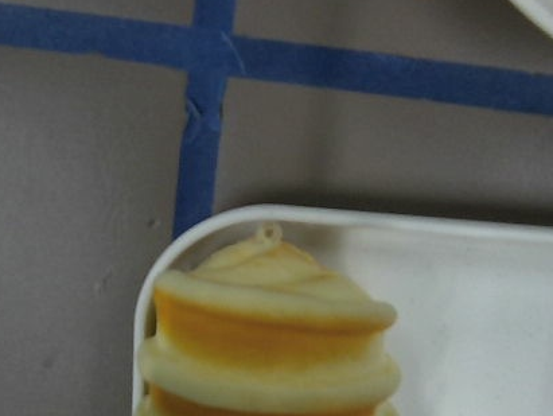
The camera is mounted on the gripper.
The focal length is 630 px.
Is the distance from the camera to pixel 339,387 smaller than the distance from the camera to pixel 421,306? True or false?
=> True
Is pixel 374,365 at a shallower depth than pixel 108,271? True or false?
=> True
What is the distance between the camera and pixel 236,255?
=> 0.148 m
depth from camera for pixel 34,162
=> 0.161 m
